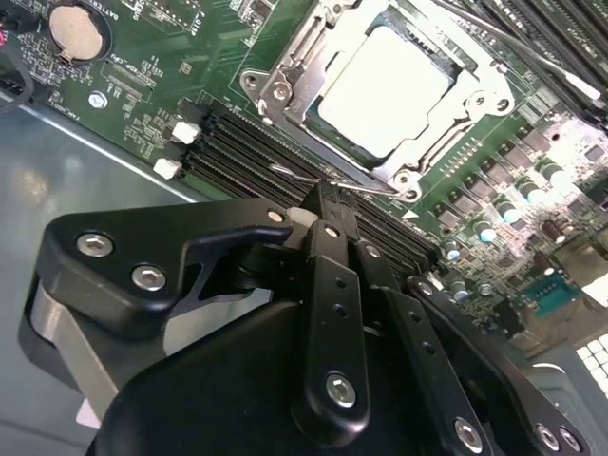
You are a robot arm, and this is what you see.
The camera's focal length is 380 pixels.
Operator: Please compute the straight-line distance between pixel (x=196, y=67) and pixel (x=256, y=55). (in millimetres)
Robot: It's about 26 mm.
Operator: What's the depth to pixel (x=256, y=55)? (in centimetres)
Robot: 15.4 cm or so.
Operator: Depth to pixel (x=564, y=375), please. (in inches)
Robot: Looks like 7.6 in.
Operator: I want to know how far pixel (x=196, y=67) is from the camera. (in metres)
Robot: The depth is 0.158 m.
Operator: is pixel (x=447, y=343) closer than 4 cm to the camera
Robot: No
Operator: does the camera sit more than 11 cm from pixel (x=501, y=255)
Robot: Yes
